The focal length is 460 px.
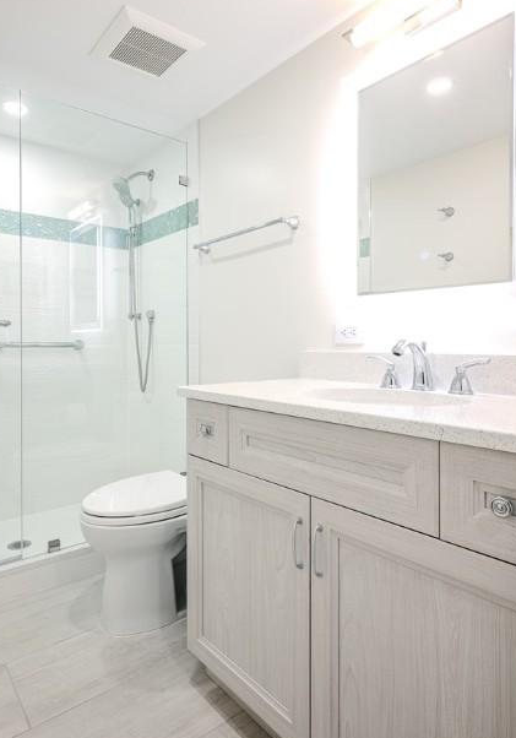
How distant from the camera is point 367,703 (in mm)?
908

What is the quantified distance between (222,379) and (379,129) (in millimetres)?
1255

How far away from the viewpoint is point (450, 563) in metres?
0.77

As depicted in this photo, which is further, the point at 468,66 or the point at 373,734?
the point at 468,66

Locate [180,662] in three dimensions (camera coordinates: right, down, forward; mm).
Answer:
(-253, 951, 1478)

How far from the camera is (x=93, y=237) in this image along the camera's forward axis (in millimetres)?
2518

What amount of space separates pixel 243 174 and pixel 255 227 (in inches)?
12.3

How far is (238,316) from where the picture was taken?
2154mm

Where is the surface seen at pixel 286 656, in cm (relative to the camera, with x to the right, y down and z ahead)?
(6, 67, 108)

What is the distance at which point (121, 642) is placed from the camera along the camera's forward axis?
1574mm

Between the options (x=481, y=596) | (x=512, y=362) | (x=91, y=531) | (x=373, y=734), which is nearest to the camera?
(x=481, y=596)

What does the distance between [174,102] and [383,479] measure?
2102 millimetres

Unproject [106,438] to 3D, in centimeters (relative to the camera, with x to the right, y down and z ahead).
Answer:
(-89, 40, 261)

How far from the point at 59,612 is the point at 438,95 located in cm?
225

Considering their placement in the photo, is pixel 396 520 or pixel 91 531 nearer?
pixel 396 520

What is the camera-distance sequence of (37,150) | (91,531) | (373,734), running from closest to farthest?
(373,734) < (91,531) < (37,150)

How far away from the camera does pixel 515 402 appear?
3.71 feet

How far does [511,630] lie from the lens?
71 centimetres

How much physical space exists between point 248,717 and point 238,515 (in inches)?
23.1

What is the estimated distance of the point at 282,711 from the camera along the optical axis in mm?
1087

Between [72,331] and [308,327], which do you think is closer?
[308,327]

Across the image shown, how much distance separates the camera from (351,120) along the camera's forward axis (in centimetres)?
164

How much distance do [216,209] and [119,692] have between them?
2004mm
